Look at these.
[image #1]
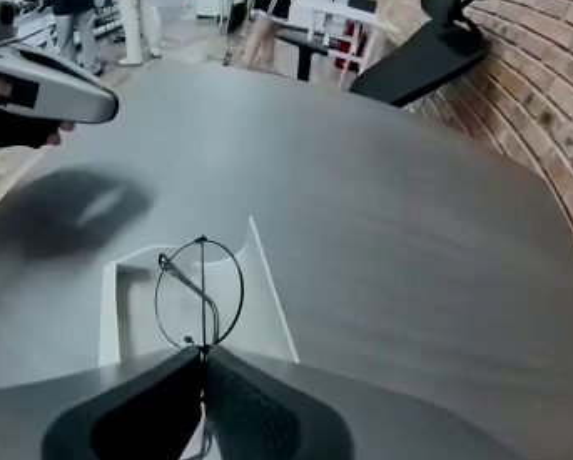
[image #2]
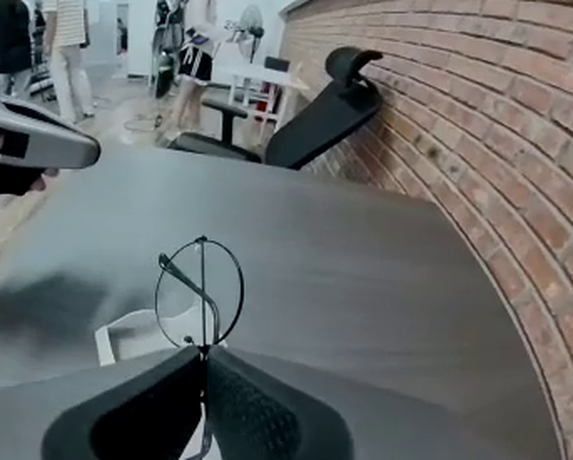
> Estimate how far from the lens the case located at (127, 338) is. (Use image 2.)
roughly 7.4 inches
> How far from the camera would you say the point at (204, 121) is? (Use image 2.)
roughly 106.2 inches
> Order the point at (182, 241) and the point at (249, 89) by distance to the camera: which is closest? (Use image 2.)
the point at (182, 241)
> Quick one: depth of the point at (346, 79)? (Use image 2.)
roughly 32.2 inches
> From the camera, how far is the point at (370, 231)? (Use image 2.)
roughly 18.1 inches
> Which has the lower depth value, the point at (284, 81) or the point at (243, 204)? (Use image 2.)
the point at (243, 204)
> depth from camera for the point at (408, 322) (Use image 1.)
roughly 7.6 inches
